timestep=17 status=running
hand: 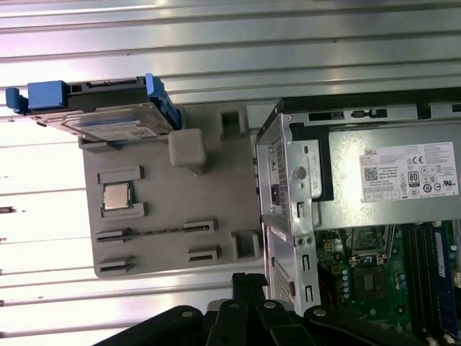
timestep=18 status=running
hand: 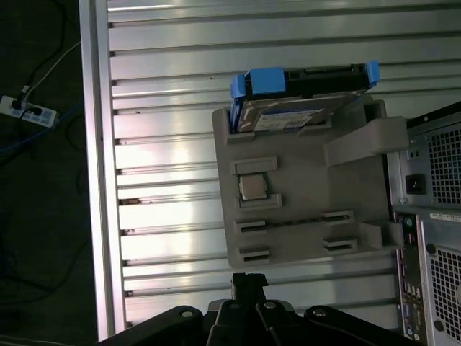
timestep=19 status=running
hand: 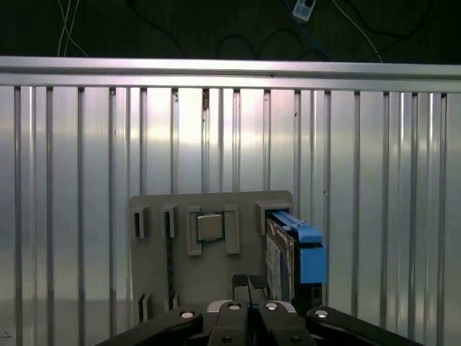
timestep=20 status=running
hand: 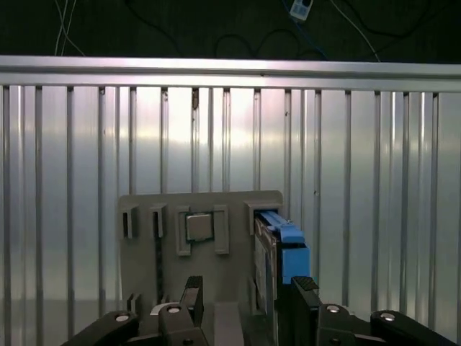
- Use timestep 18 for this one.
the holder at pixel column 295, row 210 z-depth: 0.370 meters.
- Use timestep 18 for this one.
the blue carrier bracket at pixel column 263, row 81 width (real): 0.026 meters.
